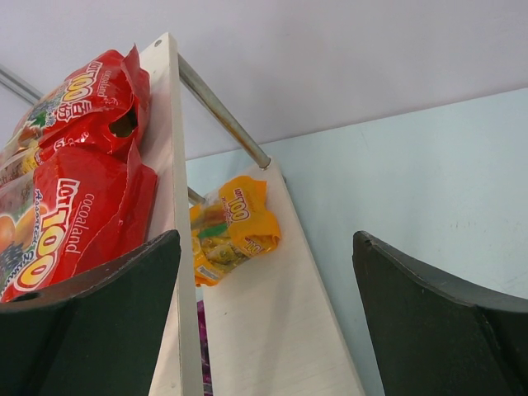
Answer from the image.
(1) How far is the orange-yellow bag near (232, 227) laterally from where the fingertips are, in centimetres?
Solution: left by 5.3
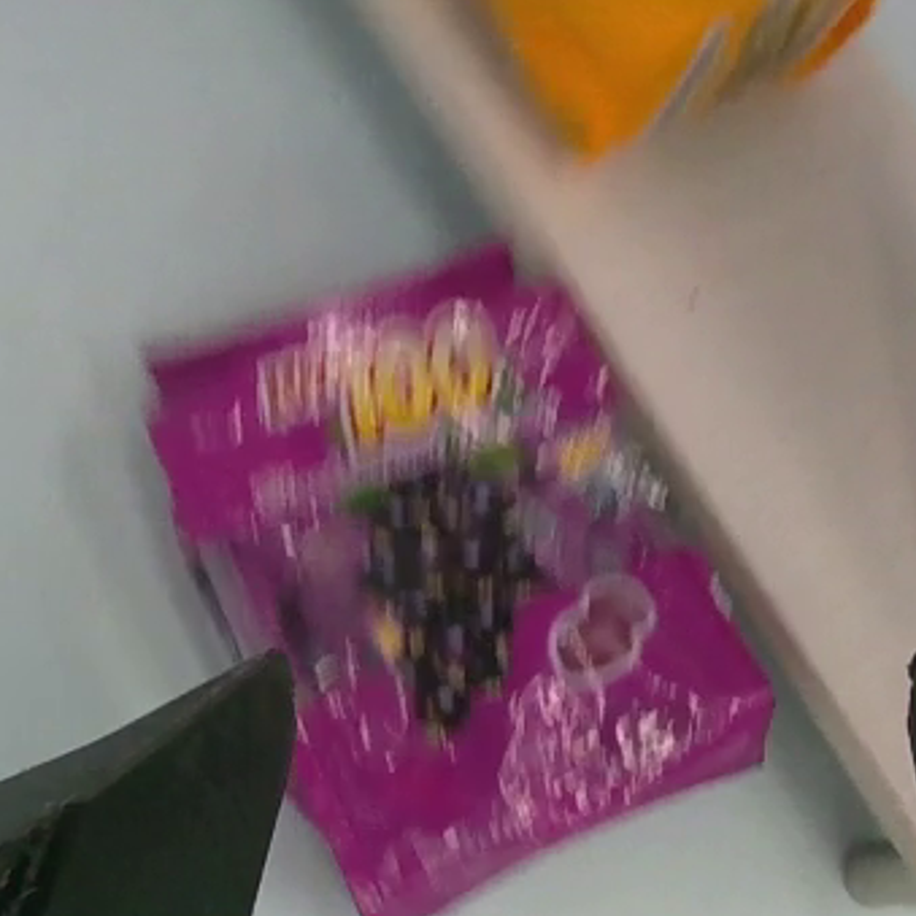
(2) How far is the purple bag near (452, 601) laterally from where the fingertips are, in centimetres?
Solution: left by 4.1
